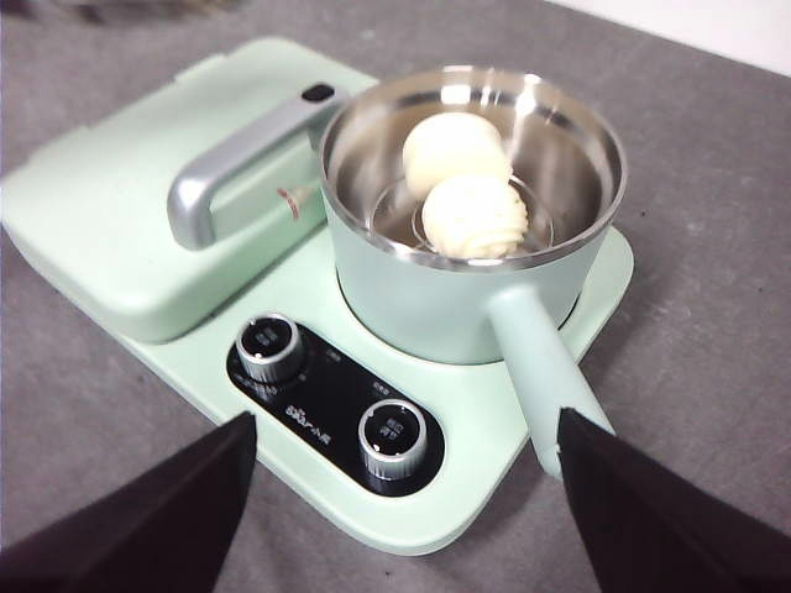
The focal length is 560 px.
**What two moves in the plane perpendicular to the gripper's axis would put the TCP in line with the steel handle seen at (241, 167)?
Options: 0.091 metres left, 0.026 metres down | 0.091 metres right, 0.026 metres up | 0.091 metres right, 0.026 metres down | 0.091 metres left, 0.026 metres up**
0.091 metres left, 0.026 metres up

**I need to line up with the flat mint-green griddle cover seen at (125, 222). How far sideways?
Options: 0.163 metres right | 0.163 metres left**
0.163 metres left

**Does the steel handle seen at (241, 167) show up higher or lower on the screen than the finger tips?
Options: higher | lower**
higher

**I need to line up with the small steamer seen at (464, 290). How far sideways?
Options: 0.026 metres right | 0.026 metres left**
0.026 metres right

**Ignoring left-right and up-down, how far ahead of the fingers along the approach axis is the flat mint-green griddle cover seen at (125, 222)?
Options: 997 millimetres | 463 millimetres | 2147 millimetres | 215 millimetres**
215 millimetres

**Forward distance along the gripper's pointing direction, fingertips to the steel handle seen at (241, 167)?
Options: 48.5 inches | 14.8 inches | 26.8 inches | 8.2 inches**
8.2 inches

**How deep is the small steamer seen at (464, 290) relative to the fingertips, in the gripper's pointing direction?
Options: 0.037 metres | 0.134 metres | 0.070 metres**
0.134 metres

